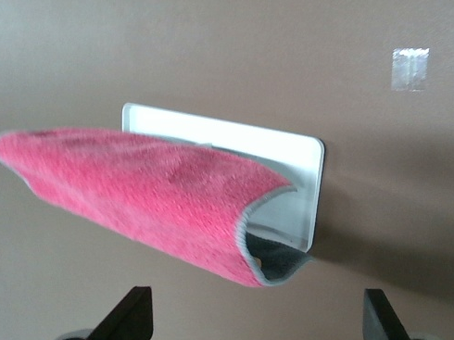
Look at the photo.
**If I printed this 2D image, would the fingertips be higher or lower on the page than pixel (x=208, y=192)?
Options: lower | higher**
lower

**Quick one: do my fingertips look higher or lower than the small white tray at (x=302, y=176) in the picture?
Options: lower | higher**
lower

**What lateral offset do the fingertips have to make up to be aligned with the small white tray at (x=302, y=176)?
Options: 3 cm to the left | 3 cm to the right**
3 cm to the right

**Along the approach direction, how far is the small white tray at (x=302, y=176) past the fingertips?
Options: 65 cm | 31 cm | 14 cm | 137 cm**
14 cm

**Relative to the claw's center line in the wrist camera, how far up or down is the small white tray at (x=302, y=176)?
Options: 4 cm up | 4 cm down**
4 cm up

